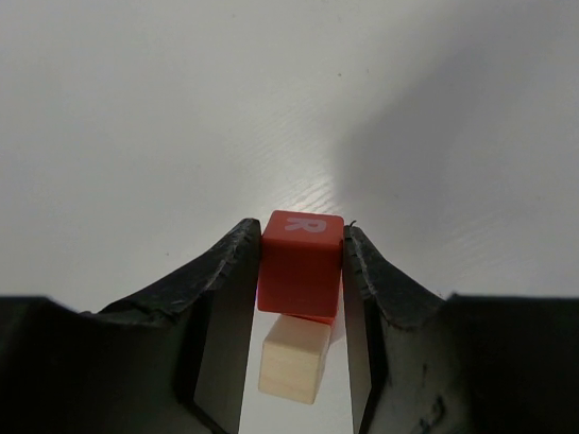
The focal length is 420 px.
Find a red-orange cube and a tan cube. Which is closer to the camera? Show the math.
Red-orange cube: at (300, 266), depth ≈ 14.4 cm
Tan cube: at (293, 356), depth ≈ 19.9 cm
Compare the depths: 14.4 < 19.9
Closer to the camera: red-orange cube
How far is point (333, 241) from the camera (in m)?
0.144
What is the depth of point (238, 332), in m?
0.111
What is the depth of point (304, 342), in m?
0.203
